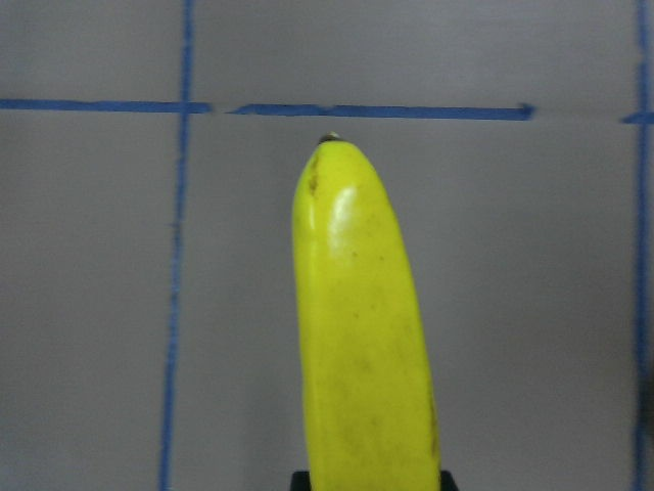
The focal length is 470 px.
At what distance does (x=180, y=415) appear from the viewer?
42.6 centimetres

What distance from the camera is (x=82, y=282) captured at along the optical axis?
1.453ft

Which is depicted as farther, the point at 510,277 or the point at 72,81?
the point at 72,81

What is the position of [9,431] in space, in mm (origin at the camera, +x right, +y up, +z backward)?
(-303, -178, -447)

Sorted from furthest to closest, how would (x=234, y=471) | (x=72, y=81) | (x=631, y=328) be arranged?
1. (x=72, y=81)
2. (x=234, y=471)
3. (x=631, y=328)

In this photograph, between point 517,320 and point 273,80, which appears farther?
point 273,80

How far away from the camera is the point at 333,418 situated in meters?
0.123

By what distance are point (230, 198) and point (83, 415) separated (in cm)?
24.4

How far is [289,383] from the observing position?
41.5 cm

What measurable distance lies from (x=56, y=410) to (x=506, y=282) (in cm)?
42.5

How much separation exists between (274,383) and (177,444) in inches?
4.18

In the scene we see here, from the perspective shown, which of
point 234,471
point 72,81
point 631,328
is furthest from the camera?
point 72,81

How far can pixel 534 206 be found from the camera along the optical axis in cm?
39.6

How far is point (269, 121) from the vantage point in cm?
42.7

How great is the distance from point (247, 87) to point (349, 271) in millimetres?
346

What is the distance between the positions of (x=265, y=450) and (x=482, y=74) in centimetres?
37.7

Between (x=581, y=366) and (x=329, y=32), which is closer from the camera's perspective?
(x=581, y=366)

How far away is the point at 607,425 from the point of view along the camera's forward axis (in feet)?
1.251

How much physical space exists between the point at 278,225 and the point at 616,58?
1.044ft

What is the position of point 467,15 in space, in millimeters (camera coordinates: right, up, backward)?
(121, 198, -409)

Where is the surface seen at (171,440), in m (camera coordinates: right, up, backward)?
(-0.142, -0.177, -0.426)

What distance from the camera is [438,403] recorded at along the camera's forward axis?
1.310ft

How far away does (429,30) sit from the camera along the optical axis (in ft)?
1.354
